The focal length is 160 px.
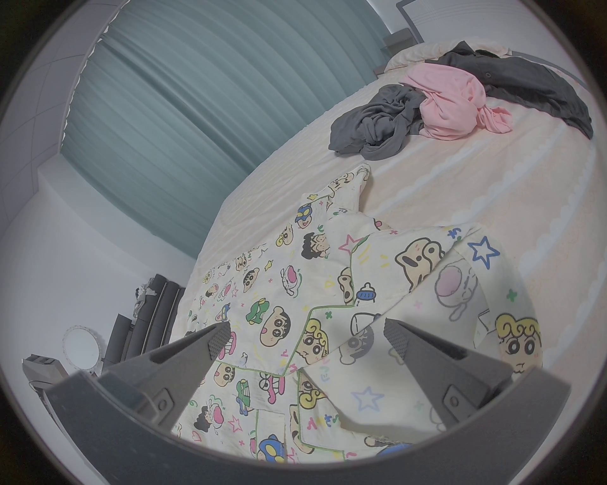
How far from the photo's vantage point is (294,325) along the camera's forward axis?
0.19m

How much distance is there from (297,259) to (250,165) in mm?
1435

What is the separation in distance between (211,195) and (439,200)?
6.035 feet

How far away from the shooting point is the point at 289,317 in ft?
0.65

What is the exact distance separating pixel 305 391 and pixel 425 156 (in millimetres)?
339

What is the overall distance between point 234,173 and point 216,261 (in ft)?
3.97

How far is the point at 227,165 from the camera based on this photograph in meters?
1.35

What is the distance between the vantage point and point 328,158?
1.302 feet

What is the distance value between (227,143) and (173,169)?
65.1 cm

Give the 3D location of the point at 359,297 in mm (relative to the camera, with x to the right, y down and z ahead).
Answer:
(55, 52, 149)

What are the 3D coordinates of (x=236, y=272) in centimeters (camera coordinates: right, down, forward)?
(-16.0, 7.2, 37.3)

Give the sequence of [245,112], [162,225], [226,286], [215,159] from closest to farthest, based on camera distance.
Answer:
[226,286], [245,112], [215,159], [162,225]

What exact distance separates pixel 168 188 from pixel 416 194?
2.07 metres

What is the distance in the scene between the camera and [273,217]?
402 millimetres

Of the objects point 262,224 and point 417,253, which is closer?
point 417,253

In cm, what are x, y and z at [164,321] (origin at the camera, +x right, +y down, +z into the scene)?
(-155.0, 88.3, 137.4)

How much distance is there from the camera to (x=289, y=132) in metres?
1.21

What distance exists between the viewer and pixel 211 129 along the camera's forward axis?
3.613 feet

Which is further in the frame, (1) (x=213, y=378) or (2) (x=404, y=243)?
(1) (x=213, y=378)

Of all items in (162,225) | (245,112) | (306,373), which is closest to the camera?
(306,373)

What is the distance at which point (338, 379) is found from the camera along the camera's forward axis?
0.12 metres

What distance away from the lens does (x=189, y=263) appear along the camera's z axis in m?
2.06
